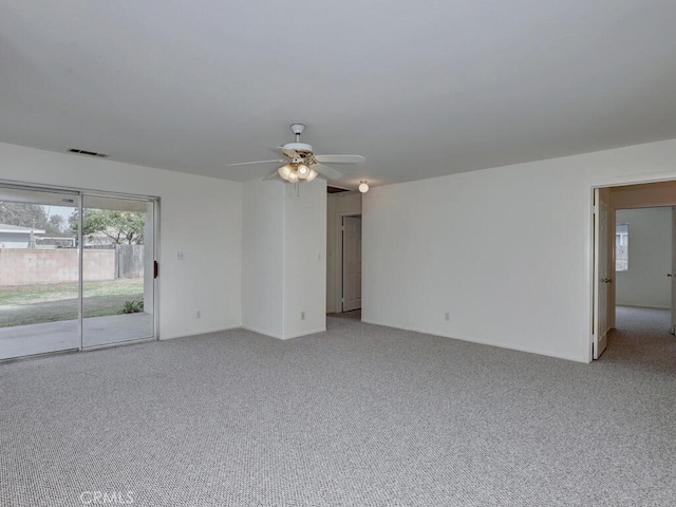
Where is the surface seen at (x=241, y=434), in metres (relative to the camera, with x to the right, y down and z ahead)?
(-0.66, 1.24, 2.58)

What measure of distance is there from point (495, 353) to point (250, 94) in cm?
402

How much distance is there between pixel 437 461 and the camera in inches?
89.4

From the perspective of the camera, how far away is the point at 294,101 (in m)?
2.82

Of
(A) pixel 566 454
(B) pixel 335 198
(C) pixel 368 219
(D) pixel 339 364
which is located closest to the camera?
(A) pixel 566 454

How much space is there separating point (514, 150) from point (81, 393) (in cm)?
490

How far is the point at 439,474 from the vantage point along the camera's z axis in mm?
2139

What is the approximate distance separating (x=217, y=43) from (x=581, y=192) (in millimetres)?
4182

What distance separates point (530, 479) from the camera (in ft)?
6.88

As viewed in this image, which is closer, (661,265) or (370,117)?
(370,117)

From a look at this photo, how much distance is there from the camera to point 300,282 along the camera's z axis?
5590 mm

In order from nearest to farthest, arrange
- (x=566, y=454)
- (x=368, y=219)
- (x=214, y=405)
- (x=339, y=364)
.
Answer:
(x=566, y=454) → (x=214, y=405) → (x=339, y=364) → (x=368, y=219)

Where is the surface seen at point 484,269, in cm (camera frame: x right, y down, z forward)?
(201, 23, 517)

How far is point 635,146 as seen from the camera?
398cm

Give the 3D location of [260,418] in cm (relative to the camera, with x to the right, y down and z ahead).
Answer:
(-58, 124, 282)

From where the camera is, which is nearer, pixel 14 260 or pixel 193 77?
pixel 193 77

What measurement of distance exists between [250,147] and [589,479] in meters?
3.85

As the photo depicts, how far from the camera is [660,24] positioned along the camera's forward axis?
188 centimetres

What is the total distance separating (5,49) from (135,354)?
344 cm

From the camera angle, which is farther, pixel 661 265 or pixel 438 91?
pixel 661 265

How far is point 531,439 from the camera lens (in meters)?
2.53

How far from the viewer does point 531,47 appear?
6.81 ft

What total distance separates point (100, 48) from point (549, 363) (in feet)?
16.1
